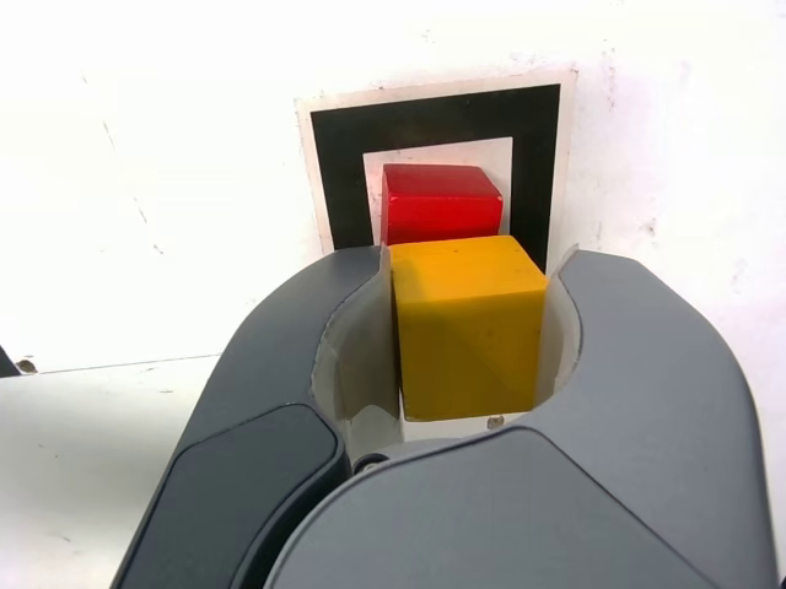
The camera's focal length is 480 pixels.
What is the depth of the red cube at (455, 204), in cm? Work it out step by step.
True size: about 4.2 cm
Edge pixels: (382, 204), (502, 204)
Apparent size = 502 - 382 = 120 px
Distance = focal length * true size / apparent size = 480 * 4.2 / 120 = 16.8 cm
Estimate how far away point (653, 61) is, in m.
0.18
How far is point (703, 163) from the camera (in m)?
0.20
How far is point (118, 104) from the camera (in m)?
0.18
